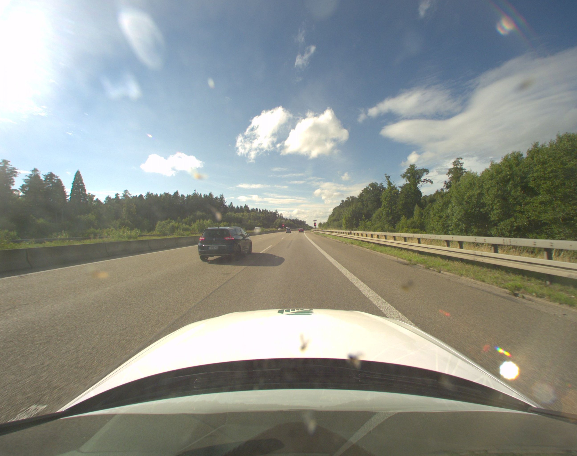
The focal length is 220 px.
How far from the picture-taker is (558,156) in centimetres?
2030

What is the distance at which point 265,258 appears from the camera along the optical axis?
1114cm

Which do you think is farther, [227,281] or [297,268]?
[297,268]

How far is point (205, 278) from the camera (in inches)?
262

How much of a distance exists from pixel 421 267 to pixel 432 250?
1034 mm

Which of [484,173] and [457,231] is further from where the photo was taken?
[484,173]

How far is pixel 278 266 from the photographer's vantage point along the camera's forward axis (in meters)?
8.62

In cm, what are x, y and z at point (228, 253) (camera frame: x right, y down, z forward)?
(-252, 106, 852)

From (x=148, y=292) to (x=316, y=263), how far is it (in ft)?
19.5

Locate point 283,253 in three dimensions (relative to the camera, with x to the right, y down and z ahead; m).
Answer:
(-0.58, 1.63, 13.53)

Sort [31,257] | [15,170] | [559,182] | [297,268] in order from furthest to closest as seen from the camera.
[15,170] → [559,182] → [31,257] → [297,268]

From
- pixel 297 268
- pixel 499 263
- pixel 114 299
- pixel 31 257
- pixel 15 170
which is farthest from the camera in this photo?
pixel 15 170

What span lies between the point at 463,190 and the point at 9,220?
85.4 meters

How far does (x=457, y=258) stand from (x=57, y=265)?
649 inches

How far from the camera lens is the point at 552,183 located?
18448 mm

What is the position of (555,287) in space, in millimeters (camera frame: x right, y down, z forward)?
(5679, 1286, 4660)

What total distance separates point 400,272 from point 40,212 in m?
99.1

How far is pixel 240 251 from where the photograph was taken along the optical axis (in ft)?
34.9

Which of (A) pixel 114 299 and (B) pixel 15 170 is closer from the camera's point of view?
(A) pixel 114 299

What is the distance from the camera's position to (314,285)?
18.9ft

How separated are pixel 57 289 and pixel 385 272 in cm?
941

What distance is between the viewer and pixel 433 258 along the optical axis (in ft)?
29.7

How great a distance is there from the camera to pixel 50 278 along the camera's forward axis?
687 centimetres
